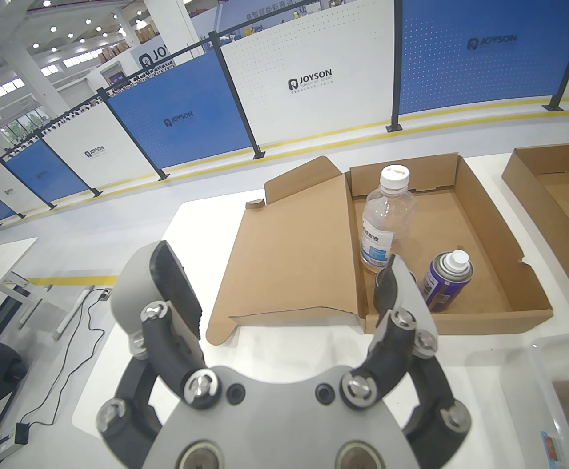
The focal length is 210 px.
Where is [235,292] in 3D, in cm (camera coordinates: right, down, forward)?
(-8.4, 9.3, 40.4)

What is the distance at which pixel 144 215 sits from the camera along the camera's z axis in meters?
2.356

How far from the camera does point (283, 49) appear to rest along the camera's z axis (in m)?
1.737

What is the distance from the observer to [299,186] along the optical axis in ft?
1.618

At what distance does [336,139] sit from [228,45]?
1.293m

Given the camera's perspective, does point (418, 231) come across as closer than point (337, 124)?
Yes

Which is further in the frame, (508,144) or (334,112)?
(334,112)

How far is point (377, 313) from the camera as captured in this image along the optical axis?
320mm

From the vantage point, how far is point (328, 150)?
2.124 m

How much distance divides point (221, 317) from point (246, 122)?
2.367 m

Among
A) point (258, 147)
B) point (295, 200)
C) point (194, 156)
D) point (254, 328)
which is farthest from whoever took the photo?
point (194, 156)

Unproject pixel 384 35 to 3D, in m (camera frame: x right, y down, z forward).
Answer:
(0.832, -1.657, 1.571)

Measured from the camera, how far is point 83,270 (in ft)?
6.595

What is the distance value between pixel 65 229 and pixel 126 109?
6.104 ft

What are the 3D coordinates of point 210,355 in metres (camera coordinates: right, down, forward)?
(-0.120, 0.194, 0.360)

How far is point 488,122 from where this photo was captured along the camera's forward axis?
1719 mm

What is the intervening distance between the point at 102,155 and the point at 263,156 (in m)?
2.343

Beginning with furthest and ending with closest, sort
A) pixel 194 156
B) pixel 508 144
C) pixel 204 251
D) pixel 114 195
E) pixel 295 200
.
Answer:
1. pixel 114 195
2. pixel 194 156
3. pixel 508 144
4. pixel 204 251
5. pixel 295 200

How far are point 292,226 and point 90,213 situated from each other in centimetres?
360.9

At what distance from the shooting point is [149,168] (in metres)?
2.925

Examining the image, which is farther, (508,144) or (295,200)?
(508,144)

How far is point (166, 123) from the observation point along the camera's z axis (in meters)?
2.367

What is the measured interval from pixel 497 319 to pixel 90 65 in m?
5.237
